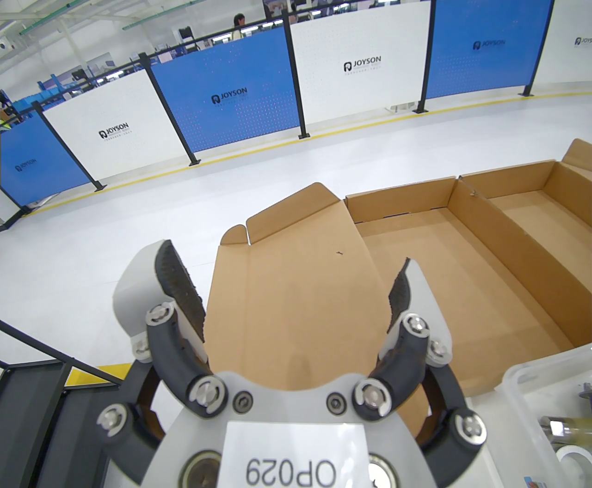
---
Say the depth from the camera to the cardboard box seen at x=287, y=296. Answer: I'd estimate 0.32 m.
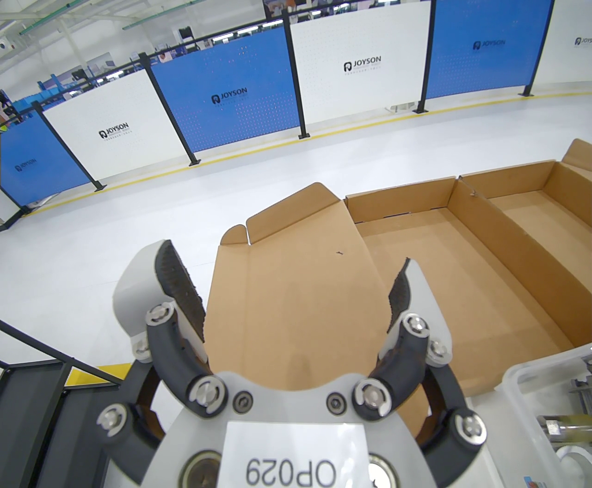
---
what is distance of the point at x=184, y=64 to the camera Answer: Looks like 2.13 m.
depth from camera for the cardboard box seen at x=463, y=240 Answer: The depth is 0.37 m.
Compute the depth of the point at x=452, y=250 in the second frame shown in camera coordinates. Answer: Its depth is about 0.36 m.
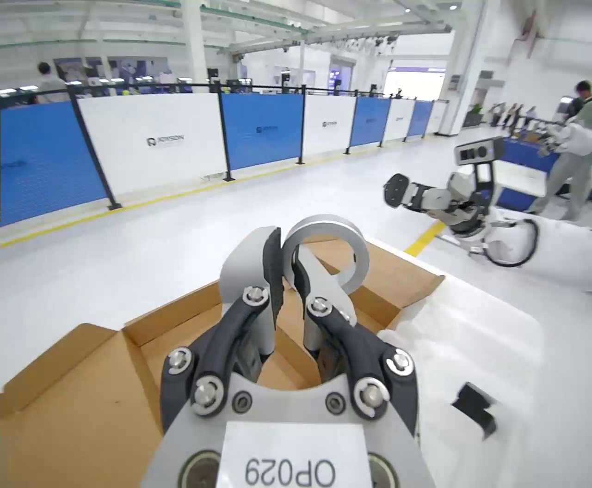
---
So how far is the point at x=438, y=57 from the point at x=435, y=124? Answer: The distance is about 1.66 m.
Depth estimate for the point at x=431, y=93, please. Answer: Approximately 5.35 m.
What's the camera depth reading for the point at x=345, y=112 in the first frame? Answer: It's 2.58 m away.
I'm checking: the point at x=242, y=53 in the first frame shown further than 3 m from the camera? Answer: no
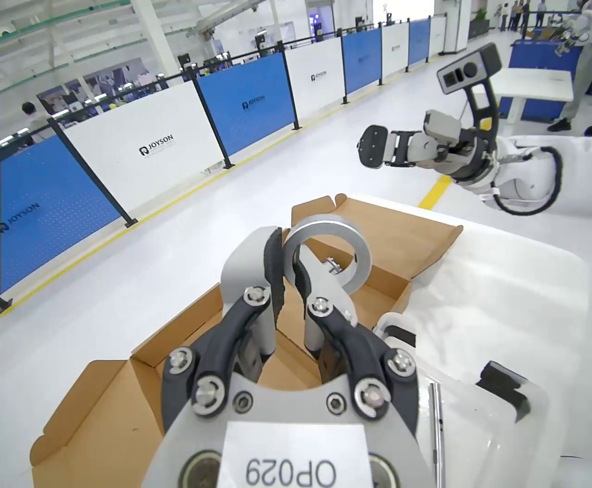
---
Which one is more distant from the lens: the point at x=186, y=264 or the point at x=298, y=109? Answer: the point at x=298, y=109
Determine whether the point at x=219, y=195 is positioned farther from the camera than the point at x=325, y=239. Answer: yes
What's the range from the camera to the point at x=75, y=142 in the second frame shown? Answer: The point at x=75, y=142 in the second frame shown sits about 2.43 m away.
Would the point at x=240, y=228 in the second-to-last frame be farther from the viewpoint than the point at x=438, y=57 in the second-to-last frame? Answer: no
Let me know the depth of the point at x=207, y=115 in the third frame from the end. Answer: The camera is 2.49 m from the point at x=207, y=115 in the third frame from the end.
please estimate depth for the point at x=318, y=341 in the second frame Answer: Depth: 0.26 m.
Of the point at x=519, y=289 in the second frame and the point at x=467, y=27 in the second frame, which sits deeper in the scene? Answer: The point at x=467, y=27 in the second frame is farther.
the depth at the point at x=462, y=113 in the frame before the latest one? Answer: Close to 5.55 m.
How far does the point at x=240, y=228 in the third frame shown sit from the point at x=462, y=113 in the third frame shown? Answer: roughly 7.03 m
